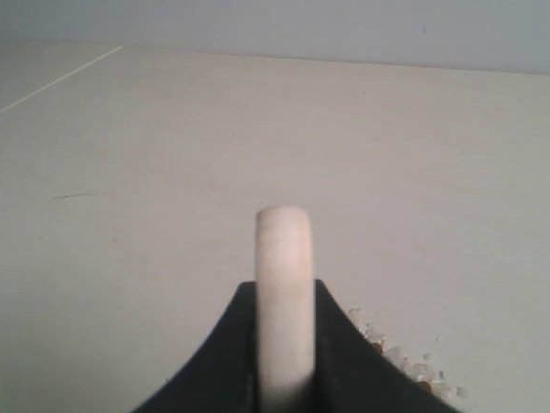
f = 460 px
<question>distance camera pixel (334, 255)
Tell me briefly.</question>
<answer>Its depth is about 348 millimeters.</answer>
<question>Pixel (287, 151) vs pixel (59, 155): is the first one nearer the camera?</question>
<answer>yes</answer>
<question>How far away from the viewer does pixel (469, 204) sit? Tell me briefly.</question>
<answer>Depth: 358 millimeters.</answer>
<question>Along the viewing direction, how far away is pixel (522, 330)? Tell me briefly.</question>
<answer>Depth: 272 millimeters.</answer>
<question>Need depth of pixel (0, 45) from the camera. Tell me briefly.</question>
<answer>1132 millimeters, roughly.</answer>
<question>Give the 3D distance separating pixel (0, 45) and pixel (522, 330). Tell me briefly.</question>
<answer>I'd say 1271 millimeters.</answer>
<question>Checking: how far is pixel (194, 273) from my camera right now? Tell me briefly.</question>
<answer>Looks like 367 millimeters.</answer>
